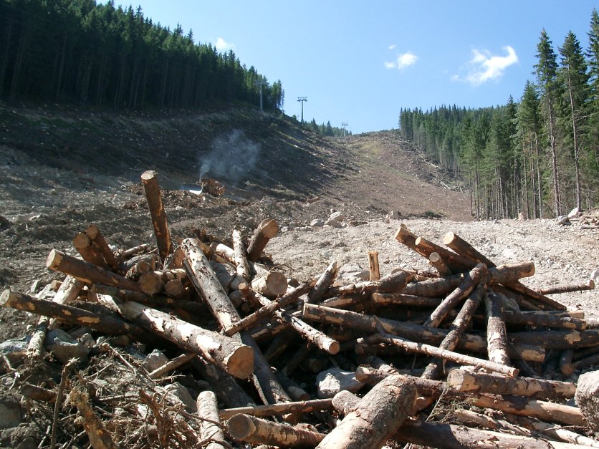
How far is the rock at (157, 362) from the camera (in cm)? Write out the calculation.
Endpoints: (145, 368), (163, 353)
Physical size ≈ 28.9 cm
Apparent size = sqrt((163 - 145)^2 + (368 - 353)^2) = 23 px
Focal length ≈ 470 px
Depth = focal length * physical size / apparent size = 470 * 28.9 / 23 = 590.6 cm
